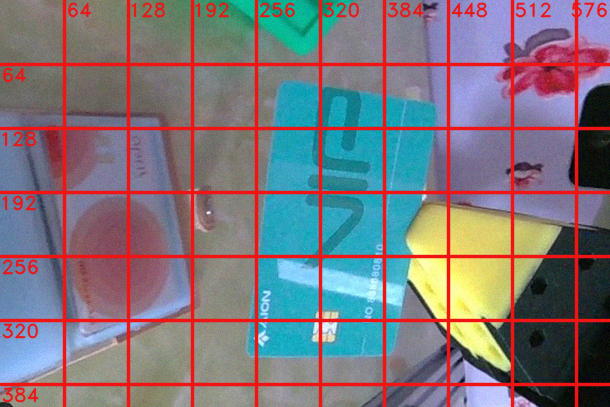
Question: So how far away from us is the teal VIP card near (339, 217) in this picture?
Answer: about 15.1cm

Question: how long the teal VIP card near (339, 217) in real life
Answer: about 8.3cm

